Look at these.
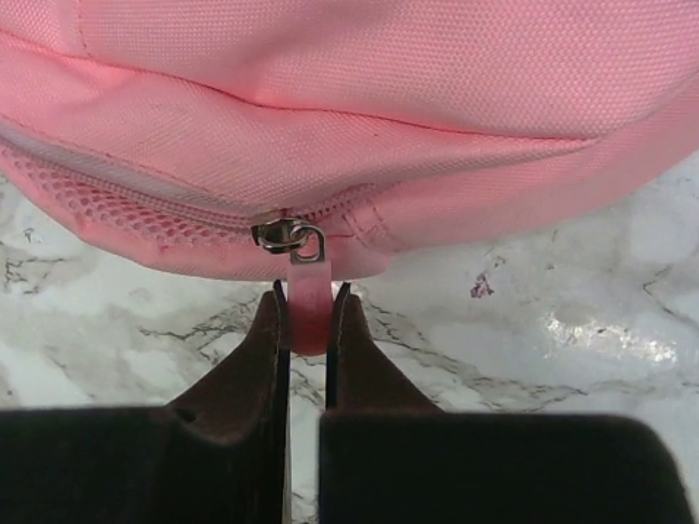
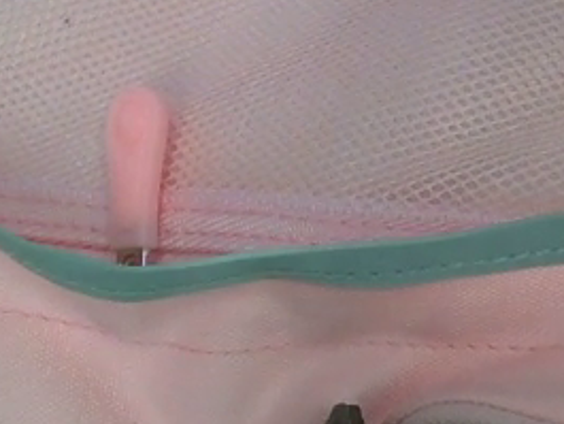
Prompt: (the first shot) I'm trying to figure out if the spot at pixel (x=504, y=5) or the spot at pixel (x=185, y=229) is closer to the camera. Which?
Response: The spot at pixel (x=504, y=5).

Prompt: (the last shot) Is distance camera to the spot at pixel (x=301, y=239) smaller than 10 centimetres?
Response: Nope.

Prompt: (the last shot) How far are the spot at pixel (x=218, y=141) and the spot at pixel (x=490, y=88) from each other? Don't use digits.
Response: Five centimetres.

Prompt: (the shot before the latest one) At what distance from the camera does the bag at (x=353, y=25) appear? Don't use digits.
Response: Nine centimetres.

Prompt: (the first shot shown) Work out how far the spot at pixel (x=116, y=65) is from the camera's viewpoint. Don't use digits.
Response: Eleven centimetres.

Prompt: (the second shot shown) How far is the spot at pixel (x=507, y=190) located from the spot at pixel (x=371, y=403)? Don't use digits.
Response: Five centimetres.

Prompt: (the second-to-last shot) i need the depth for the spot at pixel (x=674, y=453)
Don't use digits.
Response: Nineteen centimetres.

